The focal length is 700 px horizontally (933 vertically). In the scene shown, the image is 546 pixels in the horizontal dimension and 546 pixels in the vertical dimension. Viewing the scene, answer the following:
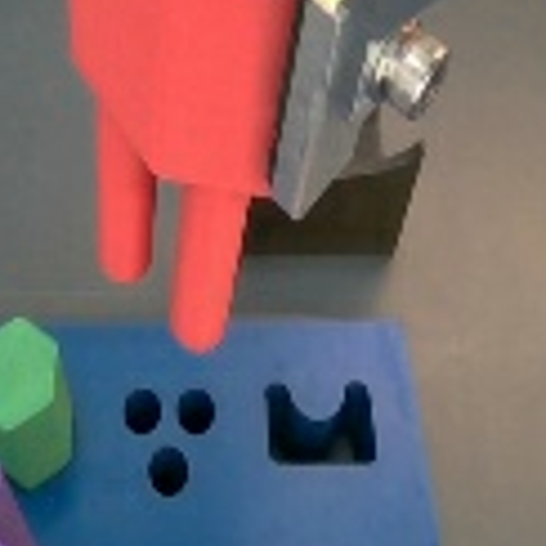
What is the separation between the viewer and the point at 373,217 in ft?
1.423

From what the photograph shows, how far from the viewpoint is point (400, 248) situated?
1.515 feet

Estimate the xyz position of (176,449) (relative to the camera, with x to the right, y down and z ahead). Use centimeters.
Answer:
(-4.7, 6.4, 34.2)

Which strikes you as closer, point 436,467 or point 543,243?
point 436,467

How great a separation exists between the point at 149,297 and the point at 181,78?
313 mm

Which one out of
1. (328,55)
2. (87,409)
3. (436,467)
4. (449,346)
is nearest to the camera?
(328,55)

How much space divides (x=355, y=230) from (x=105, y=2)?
319mm

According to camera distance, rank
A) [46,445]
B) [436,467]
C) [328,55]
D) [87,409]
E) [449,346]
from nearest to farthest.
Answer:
[328,55], [46,445], [87,409], [436,467], [449,346]

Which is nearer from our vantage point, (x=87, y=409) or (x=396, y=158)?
(x=87, y=409)

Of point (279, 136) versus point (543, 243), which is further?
point (543, 243)

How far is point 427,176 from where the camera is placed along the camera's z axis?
488mm

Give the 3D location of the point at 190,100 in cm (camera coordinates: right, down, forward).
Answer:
(-1.5, -2.4, 12.9)

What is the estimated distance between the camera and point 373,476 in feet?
1.133

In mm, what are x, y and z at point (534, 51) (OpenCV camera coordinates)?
(190, -124, 546)

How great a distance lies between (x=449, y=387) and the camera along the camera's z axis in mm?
425

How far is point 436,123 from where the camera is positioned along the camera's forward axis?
509 millimetres

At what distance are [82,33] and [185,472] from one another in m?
0.233

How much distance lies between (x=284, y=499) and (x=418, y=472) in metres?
0.064

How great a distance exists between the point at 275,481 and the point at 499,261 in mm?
201

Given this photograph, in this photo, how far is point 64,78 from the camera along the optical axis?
501 millimetres

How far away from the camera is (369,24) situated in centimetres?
11.3

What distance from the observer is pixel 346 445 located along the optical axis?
39.7 centimetres

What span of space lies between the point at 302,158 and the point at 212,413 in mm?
250
